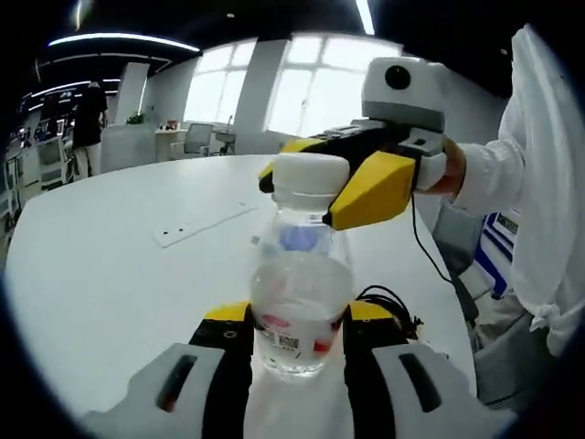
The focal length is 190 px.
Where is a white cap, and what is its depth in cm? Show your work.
Location: (307, 178)
Edges: (272, 181), (345, 181)
Span in pixels = 345 - 272 = 73 px
Real span ~ 2.9 cm
Distance = focal length * real span / span in pixels = 190 * 2.9 / 73 = 7.5 cm
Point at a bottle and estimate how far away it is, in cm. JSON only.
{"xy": [302, 285], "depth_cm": 8.0}
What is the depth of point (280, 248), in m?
0.082
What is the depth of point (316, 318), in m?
0.082
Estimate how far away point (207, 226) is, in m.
0.365
